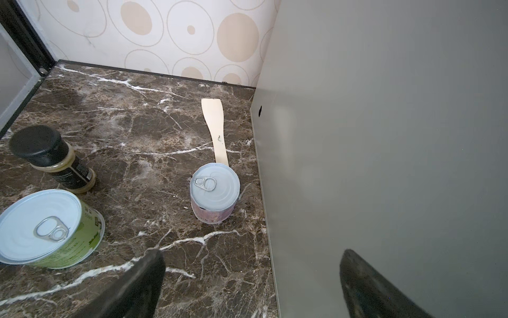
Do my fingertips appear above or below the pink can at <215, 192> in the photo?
The fingertips appear below the pink can at <215, 192> in the photo.
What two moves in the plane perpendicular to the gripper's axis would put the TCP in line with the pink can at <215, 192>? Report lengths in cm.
Shift 5.1cm to the left and 7.2cm down.
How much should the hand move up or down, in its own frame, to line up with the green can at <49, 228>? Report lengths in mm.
You'd move 65mm down.
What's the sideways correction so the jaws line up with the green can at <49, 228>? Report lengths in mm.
It comes to 223mm to the left.
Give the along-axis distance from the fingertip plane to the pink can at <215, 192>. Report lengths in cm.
15.5cm along the approach axis.
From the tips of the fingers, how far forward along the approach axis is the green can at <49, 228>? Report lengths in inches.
I'd say 3.4in.
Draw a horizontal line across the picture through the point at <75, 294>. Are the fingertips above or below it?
The fingertips appear above the point at <75, 294> in the picture.
